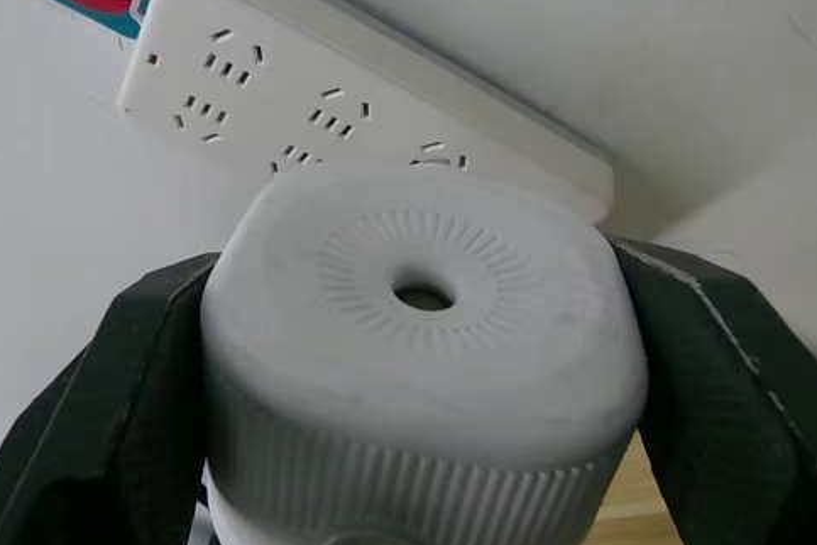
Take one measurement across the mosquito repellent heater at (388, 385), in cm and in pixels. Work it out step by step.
Physical size: about 5.0 cm
Endpoints: (208, 385), (645, 385)
Apparent size = 645 - 208 = 437 px
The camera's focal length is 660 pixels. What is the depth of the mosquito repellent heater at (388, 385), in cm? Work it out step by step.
Distance from the camera = focal length * physical size / apparent size = 660 * 5.0 / 437 = 7.6 cm
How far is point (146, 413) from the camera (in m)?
0.065
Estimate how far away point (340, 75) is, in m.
0.209
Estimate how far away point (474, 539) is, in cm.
7.1
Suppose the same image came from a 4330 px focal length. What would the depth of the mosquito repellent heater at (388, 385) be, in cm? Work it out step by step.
Distance from the camera = focal length * physical size / apparent size = 4330 * 5.0 / 437 = 49.5 cm
